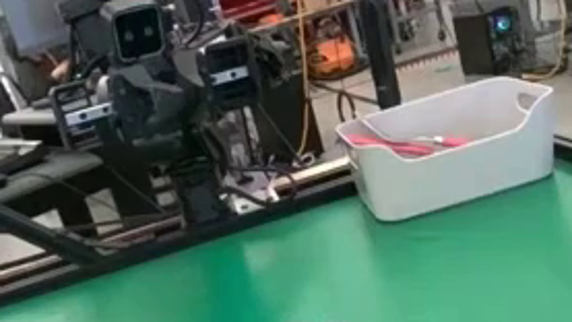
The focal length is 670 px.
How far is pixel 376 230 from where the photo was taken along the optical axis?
2.154 feet

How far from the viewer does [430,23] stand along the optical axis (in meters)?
5.123

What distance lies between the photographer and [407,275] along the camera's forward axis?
0.539 metres

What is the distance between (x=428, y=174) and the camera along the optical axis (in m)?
0.646

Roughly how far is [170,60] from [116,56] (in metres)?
0.049

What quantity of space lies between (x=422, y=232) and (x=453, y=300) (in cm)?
14.6

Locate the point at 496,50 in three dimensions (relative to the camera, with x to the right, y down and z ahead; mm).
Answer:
(1453, -749, 4829)

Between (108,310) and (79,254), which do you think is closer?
(108,310)

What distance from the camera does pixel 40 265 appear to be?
809mm

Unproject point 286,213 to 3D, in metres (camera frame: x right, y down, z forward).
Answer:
(-0.001, 0.062, 0.776)

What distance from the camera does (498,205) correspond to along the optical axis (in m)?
0.634

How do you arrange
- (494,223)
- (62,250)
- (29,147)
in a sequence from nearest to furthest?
(494,223)
(62,250)
(29,147)

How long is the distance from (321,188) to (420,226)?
0.178 metres

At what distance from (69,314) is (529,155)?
475mm

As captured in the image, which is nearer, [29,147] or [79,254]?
[79,254]

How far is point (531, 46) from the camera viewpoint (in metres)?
4.860

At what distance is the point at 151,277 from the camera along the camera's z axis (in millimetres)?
691

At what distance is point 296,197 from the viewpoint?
78.5cm

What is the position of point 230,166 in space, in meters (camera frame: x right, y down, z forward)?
(-0.065, 0.007, 0.776)

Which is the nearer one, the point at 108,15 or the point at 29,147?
the point at 108,15

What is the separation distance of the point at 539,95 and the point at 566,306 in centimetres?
29.8

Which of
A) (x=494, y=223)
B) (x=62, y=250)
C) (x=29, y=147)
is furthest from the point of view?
(x=29, y=147)

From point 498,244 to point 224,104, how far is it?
0.273 m
